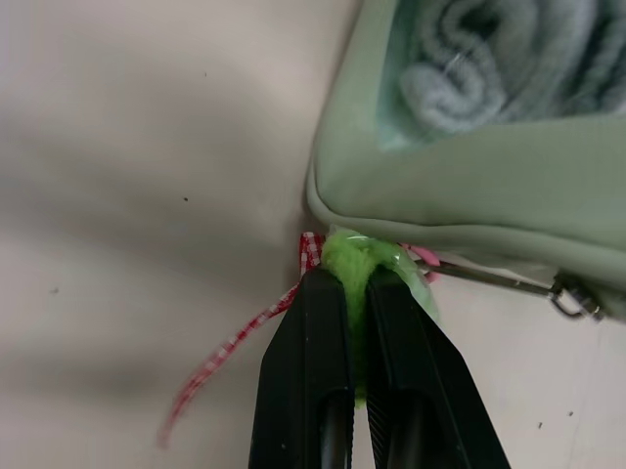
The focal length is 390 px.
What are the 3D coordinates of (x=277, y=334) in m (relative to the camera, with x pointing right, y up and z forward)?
(-0.006, -0.018, 0.070)

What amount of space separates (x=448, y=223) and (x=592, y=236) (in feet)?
0.081

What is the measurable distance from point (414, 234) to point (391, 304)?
0.020 m

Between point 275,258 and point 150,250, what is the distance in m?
0.036

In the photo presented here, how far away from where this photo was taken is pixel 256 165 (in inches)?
4.46

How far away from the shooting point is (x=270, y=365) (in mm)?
64

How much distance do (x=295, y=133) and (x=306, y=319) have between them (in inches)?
2.70

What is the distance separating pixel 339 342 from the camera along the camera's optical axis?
0.066 m

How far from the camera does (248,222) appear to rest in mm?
113

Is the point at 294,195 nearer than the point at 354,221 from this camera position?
No

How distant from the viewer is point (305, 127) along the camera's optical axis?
12.1cm

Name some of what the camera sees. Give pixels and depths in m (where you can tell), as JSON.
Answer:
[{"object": "rolled pale blue cloth", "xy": [489, 58]}, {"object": "thin red-and-white checked ribbon", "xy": [231, 347]}, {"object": "small metal clasp", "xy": [567, 297]}, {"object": "green plush keychain", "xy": [353, 257], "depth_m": 0.084}]

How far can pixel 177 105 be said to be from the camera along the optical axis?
3.92 inches

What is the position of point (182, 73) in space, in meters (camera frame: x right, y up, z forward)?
(-0.033, 0.042, 0.099)

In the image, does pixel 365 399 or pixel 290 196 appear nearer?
pixel 365 399

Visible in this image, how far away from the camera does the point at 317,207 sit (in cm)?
11.0

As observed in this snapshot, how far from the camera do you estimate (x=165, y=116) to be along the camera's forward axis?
98 mm

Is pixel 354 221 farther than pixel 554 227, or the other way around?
pixel 354 221
